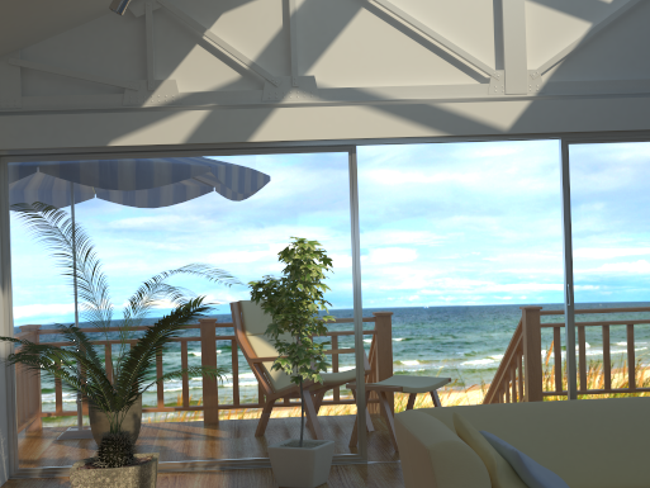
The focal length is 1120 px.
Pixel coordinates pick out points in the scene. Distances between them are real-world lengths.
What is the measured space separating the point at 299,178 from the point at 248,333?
3.34 ft

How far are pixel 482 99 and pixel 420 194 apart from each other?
6603 mm

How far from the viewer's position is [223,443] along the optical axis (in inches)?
273

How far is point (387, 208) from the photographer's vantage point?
537 inches

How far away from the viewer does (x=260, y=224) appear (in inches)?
274

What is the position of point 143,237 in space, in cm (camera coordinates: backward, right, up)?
(-689, -112, 4)

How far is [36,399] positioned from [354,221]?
225 cm

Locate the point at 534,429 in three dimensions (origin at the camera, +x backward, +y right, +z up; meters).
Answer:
(-4.55, 0.84, -0.74)

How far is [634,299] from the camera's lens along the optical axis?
7098 millimetres

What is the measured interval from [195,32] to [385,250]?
23.0 ft

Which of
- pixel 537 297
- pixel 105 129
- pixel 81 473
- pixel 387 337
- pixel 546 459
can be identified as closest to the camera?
pixel 546 459

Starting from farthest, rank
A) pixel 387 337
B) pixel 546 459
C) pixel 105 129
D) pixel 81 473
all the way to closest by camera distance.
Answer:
pixel 387 337 > pixel 105 129 > pixel 81 473 > pixel 546 459

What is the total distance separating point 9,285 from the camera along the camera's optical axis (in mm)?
6808

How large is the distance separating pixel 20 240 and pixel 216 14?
184 centimetres

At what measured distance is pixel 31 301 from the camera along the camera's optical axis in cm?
683

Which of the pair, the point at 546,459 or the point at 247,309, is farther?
the point at 247,309

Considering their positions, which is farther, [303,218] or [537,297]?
[537,297]

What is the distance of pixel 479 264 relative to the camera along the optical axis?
13.6 meters

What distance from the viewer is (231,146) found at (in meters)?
6.86

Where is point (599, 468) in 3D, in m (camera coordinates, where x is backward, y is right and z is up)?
(-4.50, 1.09, -0.89)

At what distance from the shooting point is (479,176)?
44.8 feet

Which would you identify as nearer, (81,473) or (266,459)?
(81,473)

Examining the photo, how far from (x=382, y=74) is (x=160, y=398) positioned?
2.43 metres
